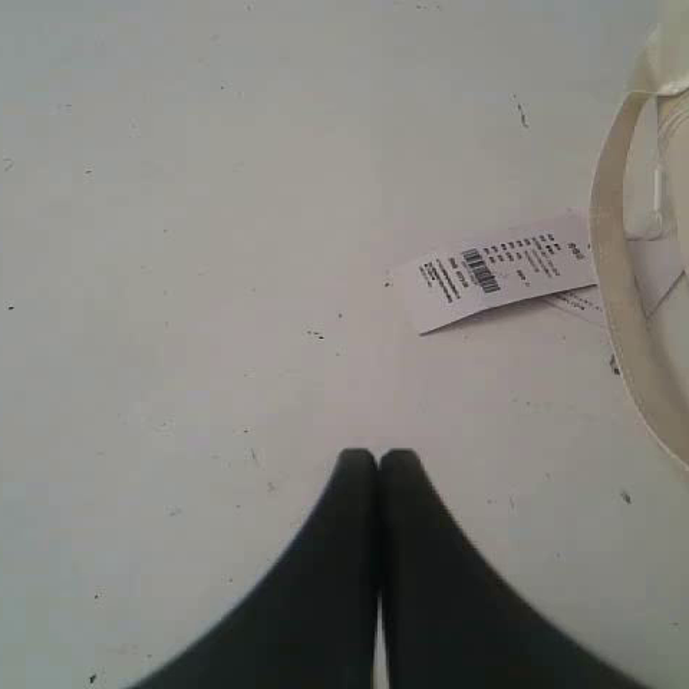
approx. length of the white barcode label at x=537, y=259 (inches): 4
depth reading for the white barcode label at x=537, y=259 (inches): 14
